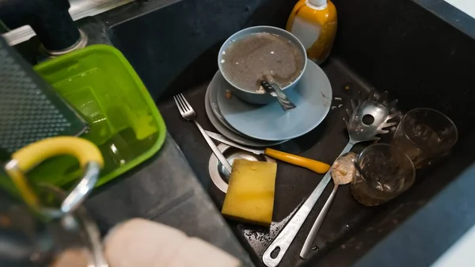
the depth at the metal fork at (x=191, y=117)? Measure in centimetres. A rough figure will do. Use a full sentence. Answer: The estimated depth of the metal fork at (x=191, y=117) from the camera is 89 centimetres.
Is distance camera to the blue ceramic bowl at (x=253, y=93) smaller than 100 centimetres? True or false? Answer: true
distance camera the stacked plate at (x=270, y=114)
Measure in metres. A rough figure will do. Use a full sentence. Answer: The stacked plate at (x=270, y=114) lies at roughly 0.84 metres from the camera.
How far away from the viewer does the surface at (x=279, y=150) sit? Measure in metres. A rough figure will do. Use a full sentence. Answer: The range from the camera to the surface at (x=279, y=150) is 0.85 metres.
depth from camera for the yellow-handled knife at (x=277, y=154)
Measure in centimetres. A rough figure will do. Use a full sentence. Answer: Looking through the camera, the yellow-handled knife at (x=277, y=154) is about 84 centimetres away.
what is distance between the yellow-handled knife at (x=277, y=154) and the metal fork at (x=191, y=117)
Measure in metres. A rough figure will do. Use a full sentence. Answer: The segment joining the yellow-handled knife at (x=277, y=154) and the metal fork at (x=191, y=117) has a length of 0.16 metres.
